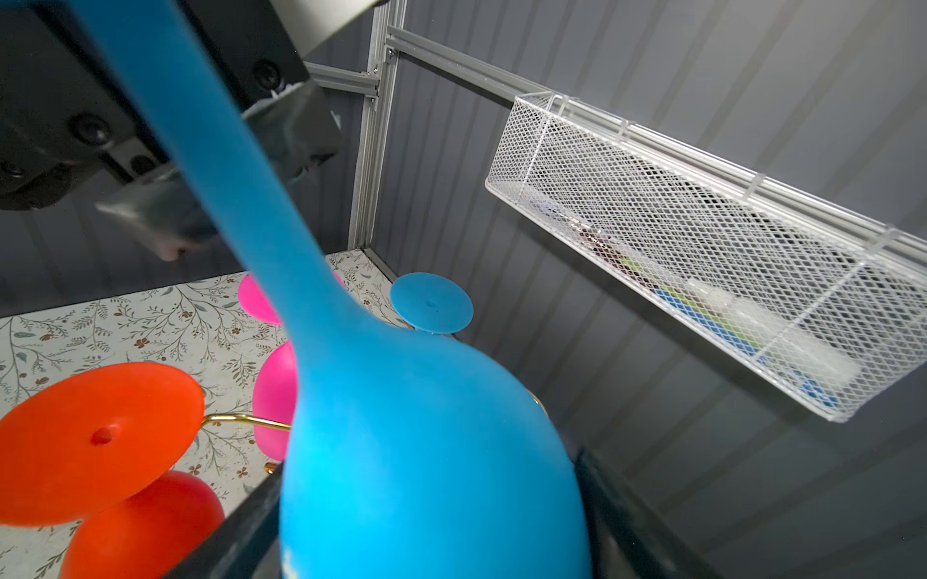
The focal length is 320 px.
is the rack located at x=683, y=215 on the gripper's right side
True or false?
true
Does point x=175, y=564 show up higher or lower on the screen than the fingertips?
lower
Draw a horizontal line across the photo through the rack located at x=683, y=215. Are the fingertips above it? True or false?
false
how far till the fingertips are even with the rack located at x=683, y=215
~272 mm
